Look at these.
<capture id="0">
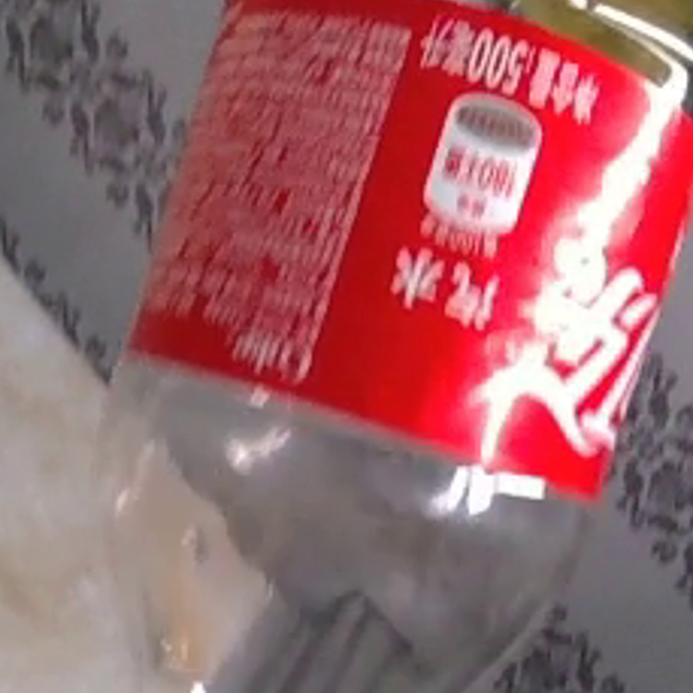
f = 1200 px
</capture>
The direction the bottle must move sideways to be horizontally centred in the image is left.
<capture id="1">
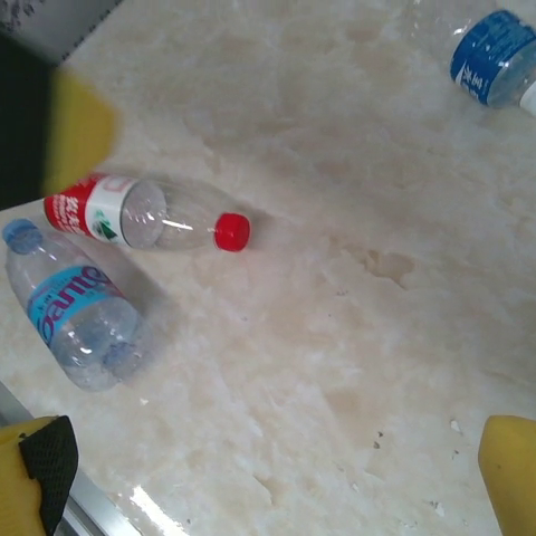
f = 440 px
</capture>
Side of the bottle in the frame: left.
